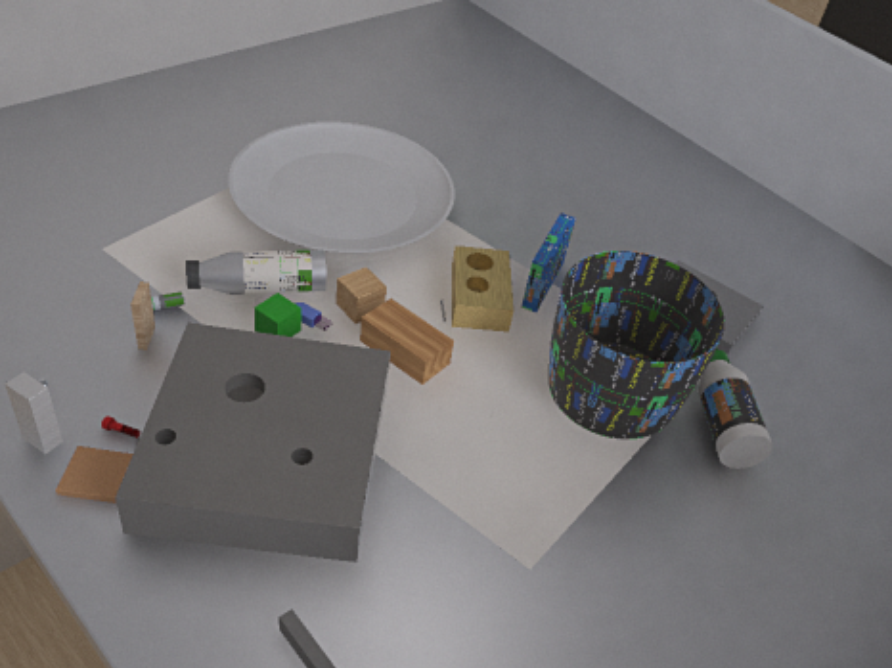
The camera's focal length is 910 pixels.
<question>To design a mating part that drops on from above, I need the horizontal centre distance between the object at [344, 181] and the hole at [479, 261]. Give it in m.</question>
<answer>0.215</answer>
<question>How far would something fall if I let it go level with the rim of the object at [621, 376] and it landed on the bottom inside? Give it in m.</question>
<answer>0.118</answer>
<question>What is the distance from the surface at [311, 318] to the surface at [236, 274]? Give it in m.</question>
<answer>0.089</answer>
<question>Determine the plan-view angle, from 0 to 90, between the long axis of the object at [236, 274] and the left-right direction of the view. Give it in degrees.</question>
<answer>12</answer>
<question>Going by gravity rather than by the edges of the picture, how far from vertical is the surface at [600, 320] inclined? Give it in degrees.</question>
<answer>8</answer>
